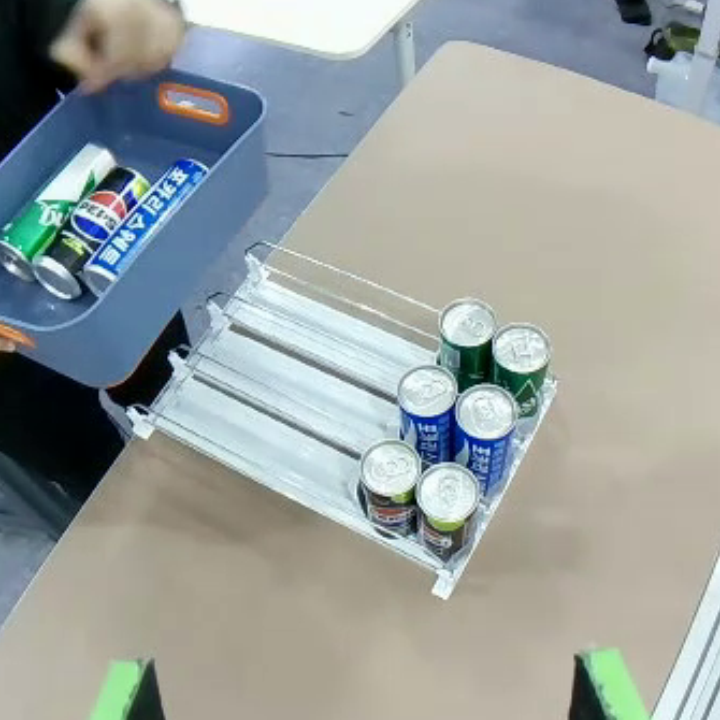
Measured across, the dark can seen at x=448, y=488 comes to 4.5 centimetres.
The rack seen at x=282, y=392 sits 81.7 centimetres from the camera.
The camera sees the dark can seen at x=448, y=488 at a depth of 62.3 centimetres.
